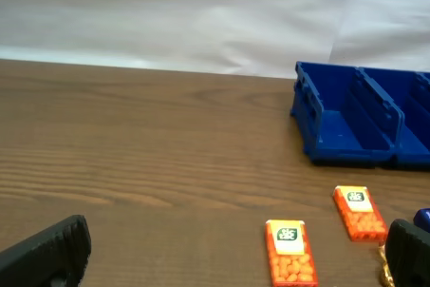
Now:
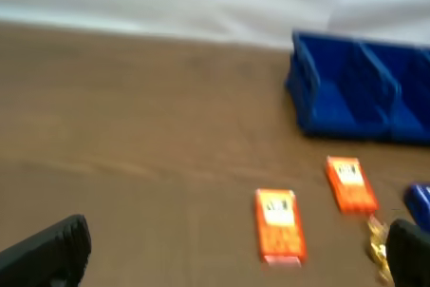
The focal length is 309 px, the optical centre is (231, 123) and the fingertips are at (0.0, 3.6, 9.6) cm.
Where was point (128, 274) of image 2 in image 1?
out of view
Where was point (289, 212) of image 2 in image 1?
[300, 241]
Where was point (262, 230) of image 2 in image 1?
[273, 260]
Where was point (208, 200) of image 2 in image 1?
[218, 230]
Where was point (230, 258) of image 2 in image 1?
out of view
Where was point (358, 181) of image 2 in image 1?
[367, 209]
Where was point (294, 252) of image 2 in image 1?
[306, 281]
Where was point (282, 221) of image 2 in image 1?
[292, 251]
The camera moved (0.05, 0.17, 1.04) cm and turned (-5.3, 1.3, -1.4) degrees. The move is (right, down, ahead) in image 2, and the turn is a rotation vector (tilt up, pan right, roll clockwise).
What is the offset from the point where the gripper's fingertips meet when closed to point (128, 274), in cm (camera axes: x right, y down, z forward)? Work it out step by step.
In image 1: out of view, so can't triangulate
Estimated depth ≈ 23.5 cm
Right of the camera = (x - centre x) · depth / focal length = (128 - 231) · 23.5 / 309 = -7.8 cm
Down from the camera = (y - centre y) · depth / focal length = (274 - 123) · 23.5 / 309 = 11.5 cm
From the fingertips = (right, down, depth) - fingertips = (-7.8, 11.5, 23.5) - (0.0, 3.6, 9.6) = (-7.8, 7.9, 13.9) cm
Between the fingers? no
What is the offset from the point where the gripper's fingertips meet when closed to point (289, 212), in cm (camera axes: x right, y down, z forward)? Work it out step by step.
In image 1: (300, 241)
Lens distortion: small
Without the rotation = (300, 241) rotated by (5.3, -1.3, 1.4) degrees = (288, 210)
Parallax in y = 210 - 212 = -2 px, too small to triangulate
Estimated depth ≈ 28.3 cm
Right of the camera = (x - centre x) · depth / focal length = (289 - 231) · 28.3 / 309 = 5.3 cm
Down from the camera = (y - centre y) · depth / focal length = (212 - 123) · 28.3 / 309 = 8.2 cm
From the fingertips = (right, down, depth) - fingertips = (5.3, 8.2, 28.3) - (0.0, 3.6, 9.6) = (5.3, 4.6, 18.7) cm
Between the fingers? no
